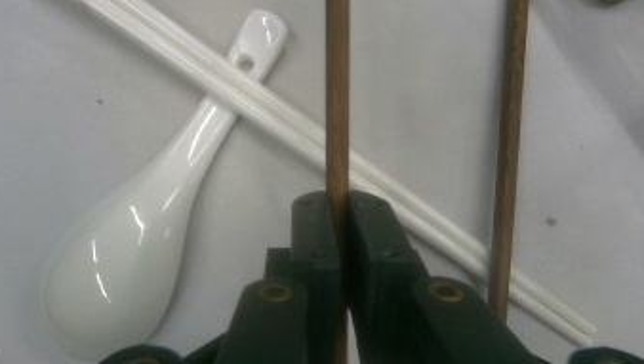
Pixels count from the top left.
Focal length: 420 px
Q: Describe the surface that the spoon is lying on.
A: A plain light grey surface
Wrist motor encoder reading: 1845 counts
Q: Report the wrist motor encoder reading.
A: The wrist motor encoder reads 1845 counts.
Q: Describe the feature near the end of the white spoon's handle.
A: A small round hole
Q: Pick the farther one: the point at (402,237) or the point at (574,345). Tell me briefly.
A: My answer is the point at (574,345).
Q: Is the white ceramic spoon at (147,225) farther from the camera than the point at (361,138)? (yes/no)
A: No.
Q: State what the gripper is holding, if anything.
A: The gripper is holding a thin brown wooden stick.
